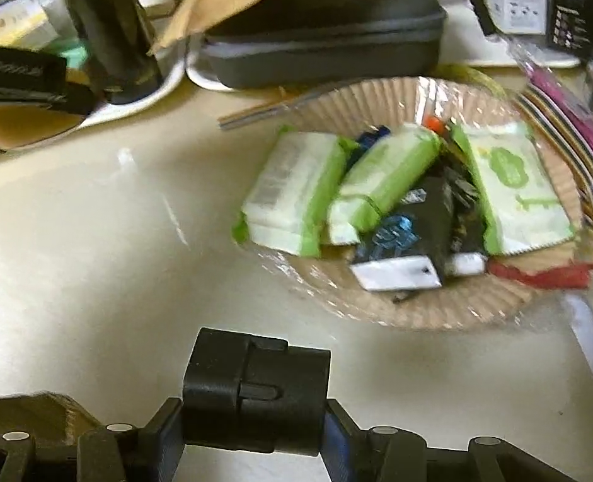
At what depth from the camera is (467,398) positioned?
24.2 centimetres

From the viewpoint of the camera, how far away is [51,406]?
0.192 m

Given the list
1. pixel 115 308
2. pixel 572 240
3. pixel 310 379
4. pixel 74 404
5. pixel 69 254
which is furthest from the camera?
pixel 69 254

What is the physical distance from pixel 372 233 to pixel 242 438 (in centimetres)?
16.9

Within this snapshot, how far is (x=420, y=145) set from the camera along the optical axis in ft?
0.928

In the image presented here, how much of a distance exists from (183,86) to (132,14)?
93 millimetres

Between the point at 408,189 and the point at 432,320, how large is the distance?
82 millimetres

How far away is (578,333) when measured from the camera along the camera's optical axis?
246 mm

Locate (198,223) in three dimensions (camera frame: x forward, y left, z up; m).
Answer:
(0.339, 0.071, 0.014)

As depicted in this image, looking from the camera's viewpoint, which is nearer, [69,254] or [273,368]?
[273,368]

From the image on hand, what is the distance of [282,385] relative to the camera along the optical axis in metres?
0.128

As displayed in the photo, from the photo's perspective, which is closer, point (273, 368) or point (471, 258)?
point (273, 368)

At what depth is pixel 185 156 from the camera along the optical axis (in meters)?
0.385

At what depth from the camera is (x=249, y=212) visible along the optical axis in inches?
11.43

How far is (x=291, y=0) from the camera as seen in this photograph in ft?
1.206

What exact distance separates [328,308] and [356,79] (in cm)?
19.4

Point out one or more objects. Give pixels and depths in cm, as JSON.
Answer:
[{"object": "black boxy plug-like block", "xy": [256, 395], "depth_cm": 12.4}]

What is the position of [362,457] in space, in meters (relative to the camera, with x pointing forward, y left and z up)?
(0.093, -0.015, -0.046)
